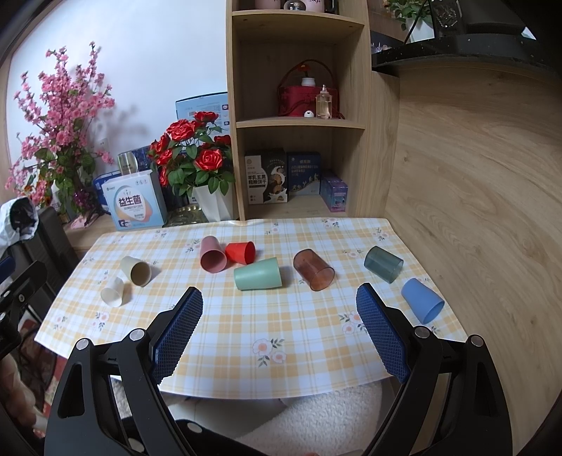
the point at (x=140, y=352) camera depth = 0.061 meters
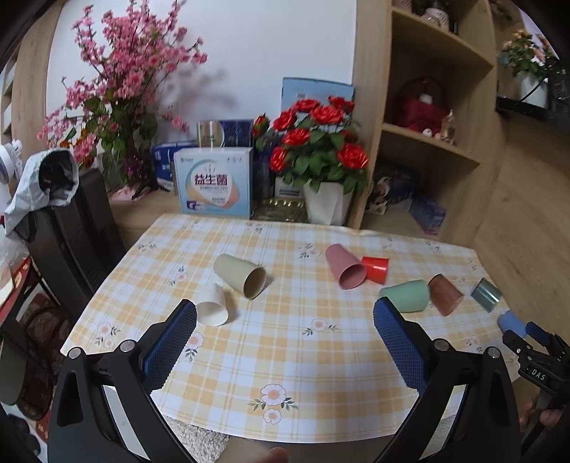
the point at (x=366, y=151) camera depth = 0.559 meters
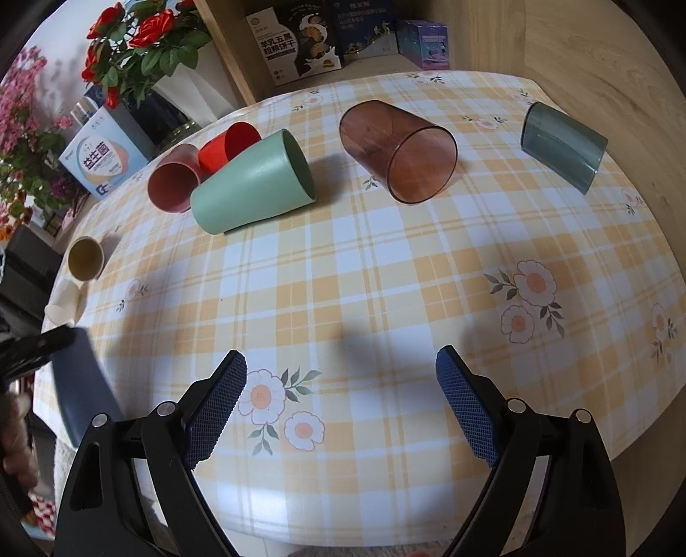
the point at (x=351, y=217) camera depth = 0.218 meters
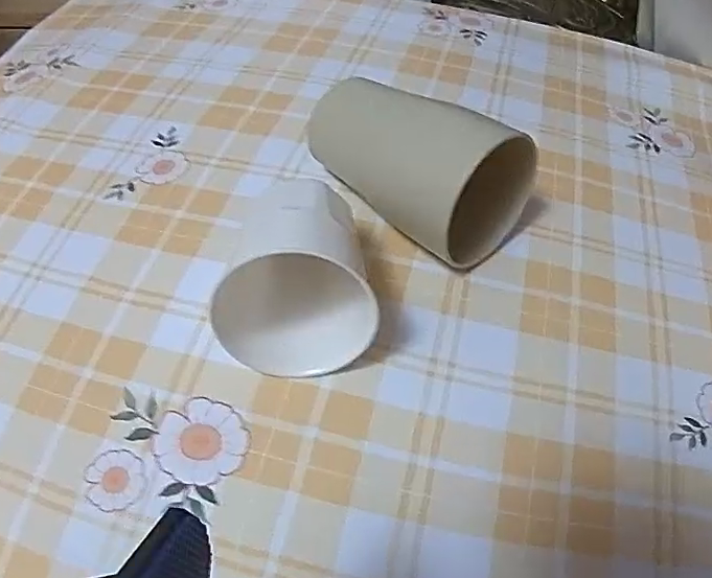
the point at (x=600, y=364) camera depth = 0.283 meters
